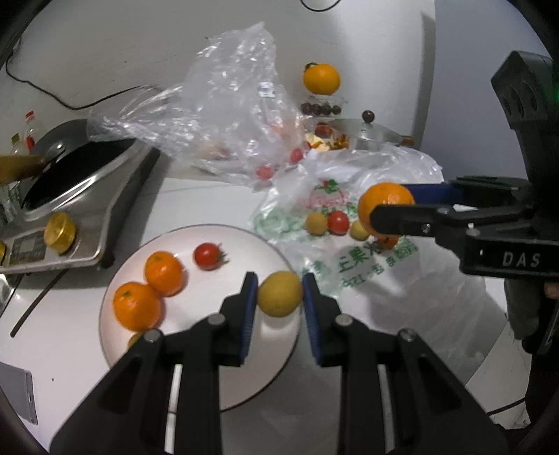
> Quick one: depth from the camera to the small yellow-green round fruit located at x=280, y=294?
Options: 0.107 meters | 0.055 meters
0.107 meters
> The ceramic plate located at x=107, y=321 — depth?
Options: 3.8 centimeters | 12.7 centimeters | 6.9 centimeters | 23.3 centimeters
12.7 centimeters
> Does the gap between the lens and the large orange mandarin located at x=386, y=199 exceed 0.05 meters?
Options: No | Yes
Yes
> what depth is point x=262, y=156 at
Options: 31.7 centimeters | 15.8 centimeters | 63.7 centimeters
31.7 centimeters
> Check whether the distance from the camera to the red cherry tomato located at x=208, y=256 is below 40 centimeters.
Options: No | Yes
Yes
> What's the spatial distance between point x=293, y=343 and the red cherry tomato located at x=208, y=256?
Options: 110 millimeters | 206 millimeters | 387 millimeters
110 millimeters
